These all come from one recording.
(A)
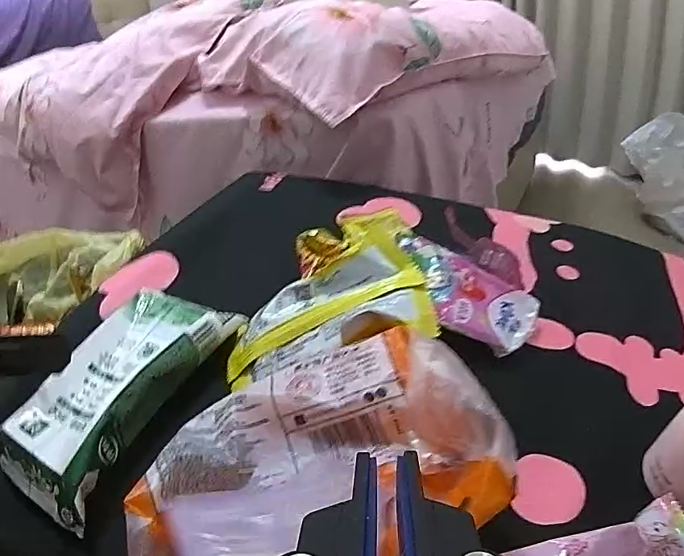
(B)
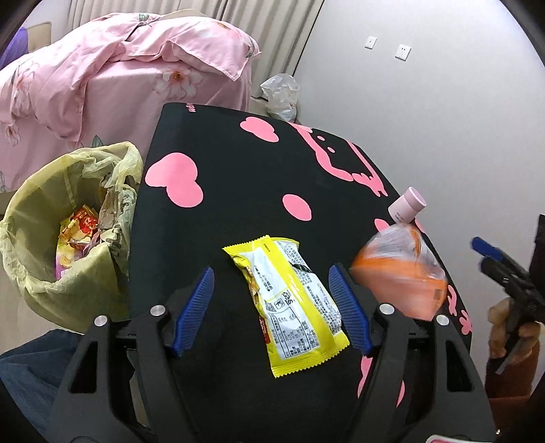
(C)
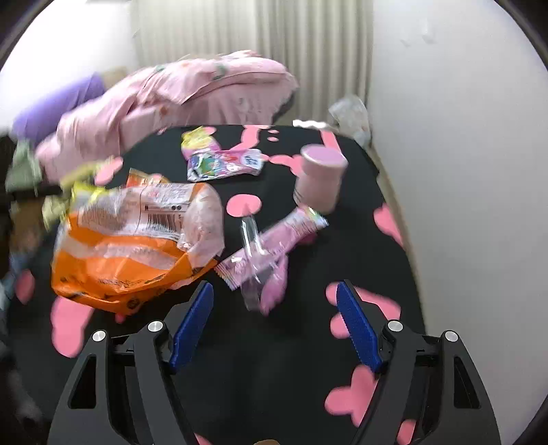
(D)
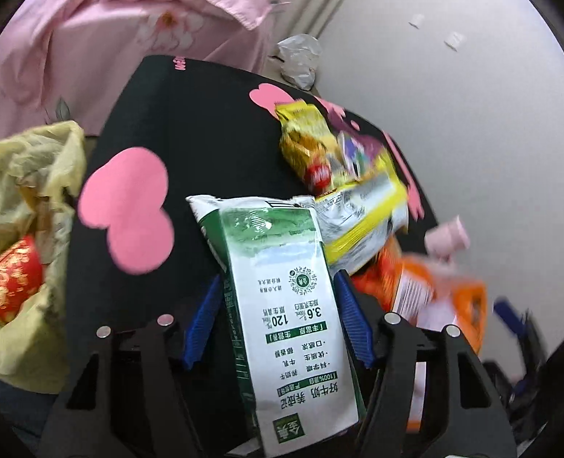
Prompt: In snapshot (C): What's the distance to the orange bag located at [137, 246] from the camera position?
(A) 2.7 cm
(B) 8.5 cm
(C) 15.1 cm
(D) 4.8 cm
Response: (C)

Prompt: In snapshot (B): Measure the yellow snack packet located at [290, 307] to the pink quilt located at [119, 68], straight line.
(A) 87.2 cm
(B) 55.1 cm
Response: (B)

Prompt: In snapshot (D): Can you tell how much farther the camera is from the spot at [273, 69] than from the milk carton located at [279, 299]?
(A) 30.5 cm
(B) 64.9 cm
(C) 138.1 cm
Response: (C)

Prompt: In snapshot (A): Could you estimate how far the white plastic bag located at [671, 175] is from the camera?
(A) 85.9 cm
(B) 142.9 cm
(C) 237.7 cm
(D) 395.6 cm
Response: (B)

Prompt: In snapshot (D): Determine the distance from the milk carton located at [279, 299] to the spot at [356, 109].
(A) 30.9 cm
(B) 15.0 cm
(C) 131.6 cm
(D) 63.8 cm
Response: (C)

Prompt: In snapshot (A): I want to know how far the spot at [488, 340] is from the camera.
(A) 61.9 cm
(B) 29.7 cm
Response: (B)

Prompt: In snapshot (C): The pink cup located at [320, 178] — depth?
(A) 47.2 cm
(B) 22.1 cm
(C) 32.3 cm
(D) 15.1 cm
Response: (B)

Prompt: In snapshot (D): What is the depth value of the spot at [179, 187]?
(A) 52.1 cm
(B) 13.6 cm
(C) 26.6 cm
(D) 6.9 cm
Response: (B)

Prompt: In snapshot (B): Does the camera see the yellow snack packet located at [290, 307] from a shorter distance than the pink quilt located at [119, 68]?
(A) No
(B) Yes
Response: (B)

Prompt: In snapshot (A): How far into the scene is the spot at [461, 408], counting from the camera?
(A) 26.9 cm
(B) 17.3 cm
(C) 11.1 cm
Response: (B)

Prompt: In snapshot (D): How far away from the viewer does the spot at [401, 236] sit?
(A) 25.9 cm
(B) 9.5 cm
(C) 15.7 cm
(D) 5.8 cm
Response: (A)

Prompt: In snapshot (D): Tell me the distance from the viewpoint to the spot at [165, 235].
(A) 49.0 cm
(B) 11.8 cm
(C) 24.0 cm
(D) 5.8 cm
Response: (B)

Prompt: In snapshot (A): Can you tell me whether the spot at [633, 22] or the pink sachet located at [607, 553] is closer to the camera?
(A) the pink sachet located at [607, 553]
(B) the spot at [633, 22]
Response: (A)

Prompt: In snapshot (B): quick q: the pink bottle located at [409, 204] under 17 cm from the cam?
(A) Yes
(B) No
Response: (B)

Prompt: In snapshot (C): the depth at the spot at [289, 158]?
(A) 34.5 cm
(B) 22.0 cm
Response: (A)

